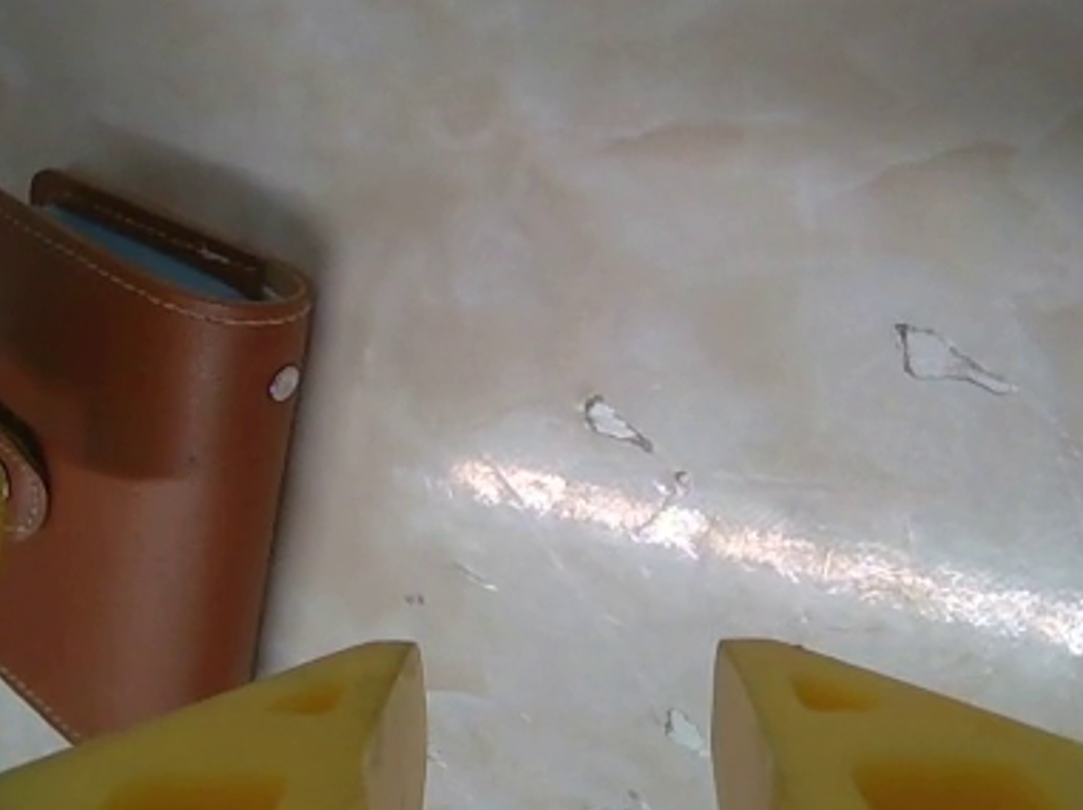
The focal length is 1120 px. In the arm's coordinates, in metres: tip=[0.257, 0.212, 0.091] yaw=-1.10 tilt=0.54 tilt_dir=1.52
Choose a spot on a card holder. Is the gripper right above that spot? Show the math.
Card holder: at (129, 365)
Where the gripper would land: (822, 413)
Error right in the picture ≈ -0.110 m
Error up in the picture ≈ 0.001 m
Picture right, in the arm's axes = (cos(yaw), sin(yaw)) = (cos(-1.10), sin(-1.10)) = (0.454, -0.891)
Picture up, in the arm's axes = (-sin(yaw), cos(yaw)) = (0.891, 0.454)
Move = error right × picture right + error up × picture up = -0.110 × (0.454, -0.891) + 0.001 × (0.891, 0.454) = (-0.049, 0.098) m
Target = tip + move = (0.257, 0.212) + (-0.049, 0.098) = (0.208, 0.310) m
Distance to move = √((-0.049)² + 0.098²) = 0.110 m
Lined up (within 0.02 m)? 0.110 ≥ 0.02, so no
